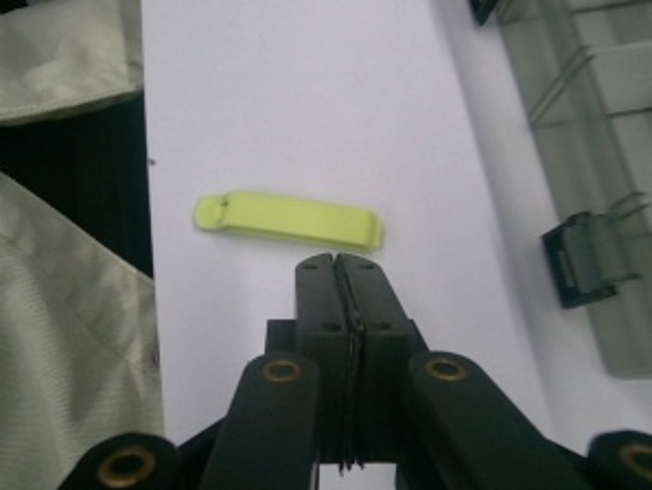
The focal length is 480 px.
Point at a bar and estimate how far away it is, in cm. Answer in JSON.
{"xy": [289, 219], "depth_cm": 17.0}
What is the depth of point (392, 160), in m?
0.183
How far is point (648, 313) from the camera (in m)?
0.130
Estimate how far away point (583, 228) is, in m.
0.142
